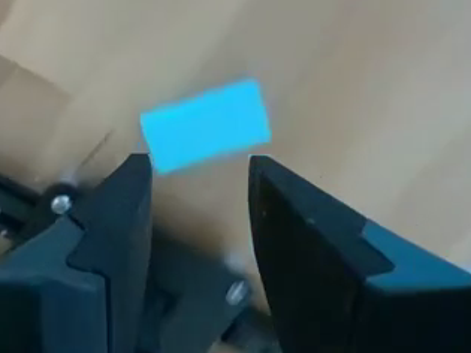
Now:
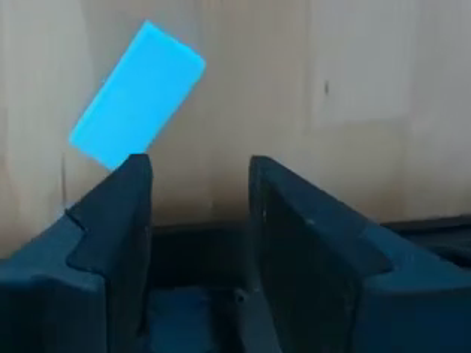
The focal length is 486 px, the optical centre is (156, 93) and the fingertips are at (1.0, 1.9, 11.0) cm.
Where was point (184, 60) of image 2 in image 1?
[256, 122]
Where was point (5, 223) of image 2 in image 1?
[25, 152]
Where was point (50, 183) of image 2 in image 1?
[84, 145]
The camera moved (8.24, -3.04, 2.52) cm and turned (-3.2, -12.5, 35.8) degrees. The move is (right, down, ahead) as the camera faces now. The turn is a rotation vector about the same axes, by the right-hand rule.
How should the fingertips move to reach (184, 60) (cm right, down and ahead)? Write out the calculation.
In image 1: (256, 122)
Lens distortion: small
Without the rotation = (256, 122) rotated by (3.2, 12.5, -35.8) degrees = (356, -5)
Parallax in x = 356 - 184 = 172 px
Pixels from centre = 356 - 156 = 200 px
Depth = (focal length × move right - pixels from centre × move ahead) / parallax = (486 × 8.24 - 200 × 2.52) / 172 = (4004.64 - 504) / 172 = 3500.64 / 172 = 20.4 cm
Right of the camera = (x - centre x) × depth / focal length = (184 - 156) × 20.4 / 486 = 1.2 cm
Down from the camera = (y - centre y) × depth / focal length = (60 - 93) × 20.4 / 486 = -1.4 cm
Offset = (right, down, depth) - fingertips = (1.2, -1.4, 20.4) - (1.0, 1.9, 11.0) = (0.2, -3.3, 9.4) cm
Between the fingers? no
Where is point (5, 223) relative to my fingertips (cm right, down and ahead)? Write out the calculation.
In image 1: (25, 152)
Lens distortion: small
Without the rotation = (25, 152) rotated by (3.2, 12.5, -35.8) degrees = (177, 157)
Parallax in x = 177 - 5 = 172 px
Pixels from centre = 177 - 156 = 21 px
Depth = (focal length × move right - pixels from centre × move ahead) / parallax = (486 × 8.24 - 21 × 2.52) / 172 = (4004.64 - 52.92) / 172 = 3951.72 / 172 = 23.0 cm
Right of the camera = (x - centre x) × depth / focal length = (5 - 156) × 23.0 / 486 = -7.1 cm
Down from the camera = (y - centre y) × depth / focal length = (223 - 93) × 23.0 / 486 = 6.2 cm
Offset = (right, down, depth) - fingertips = (-7.1, 6.2, 23.0) - (1.0, 1.9, 11.0) = (-8.1, 4.3, 12.0) cm
Between the fingers? no
